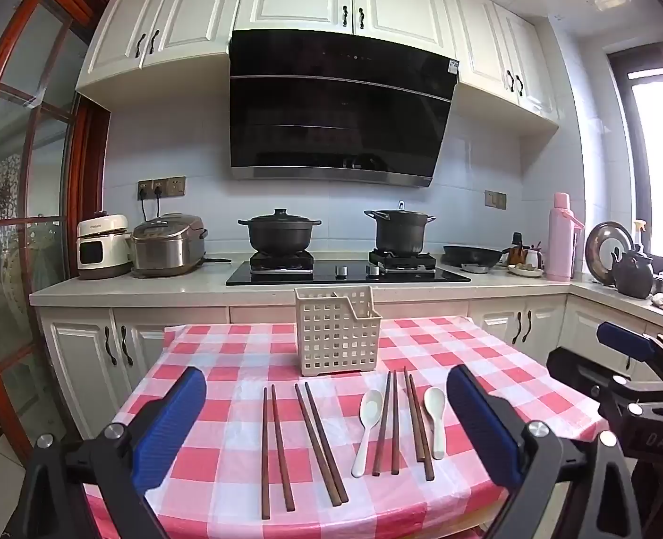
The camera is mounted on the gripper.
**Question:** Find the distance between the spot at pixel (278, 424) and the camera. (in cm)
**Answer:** The z-distance from the camera to the spot at pixel (278, 424) is 36.2 cm.

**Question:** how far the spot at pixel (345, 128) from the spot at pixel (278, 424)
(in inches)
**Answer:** The spot at pixel (278, 424) lies at a distance from the spot at pixel (345, 128) of about 42.9 in.

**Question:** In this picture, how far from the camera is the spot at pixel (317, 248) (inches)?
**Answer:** Relative to the camera, the spot at pixel (317, 248) sits at a depth of 53.9 in.

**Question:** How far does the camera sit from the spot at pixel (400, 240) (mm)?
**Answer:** The depth of the spot at pixel (400, 240) is 1052 mm.

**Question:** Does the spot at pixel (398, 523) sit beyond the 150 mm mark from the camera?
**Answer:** Yep

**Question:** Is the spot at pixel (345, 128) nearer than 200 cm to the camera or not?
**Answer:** Yep

